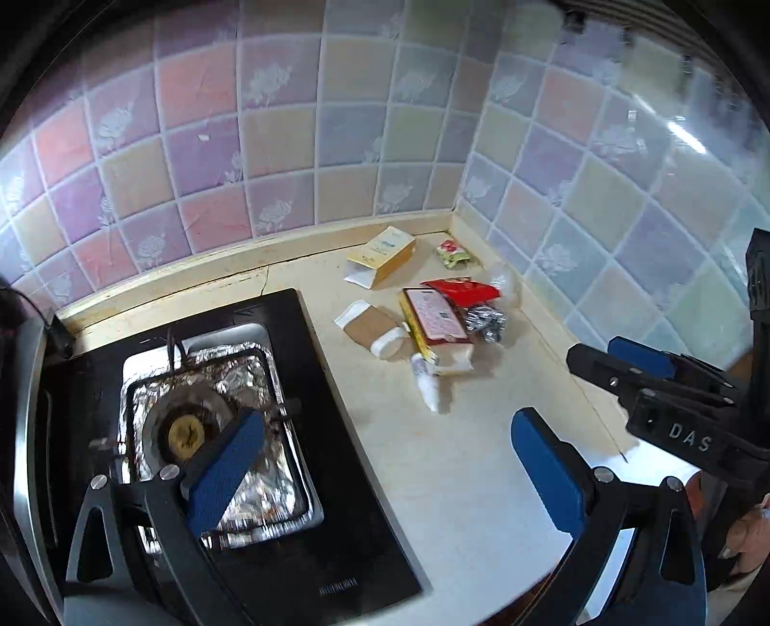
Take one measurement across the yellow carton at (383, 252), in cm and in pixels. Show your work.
Real span ≈ 12.1 cm
Endpoints: (346, 281), (408, 234)
Span in the image = √((408 − 346)² + (281 − 234)²) = 78 px
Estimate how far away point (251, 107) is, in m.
0.247
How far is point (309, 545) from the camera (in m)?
0.211
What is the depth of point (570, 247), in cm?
32.7
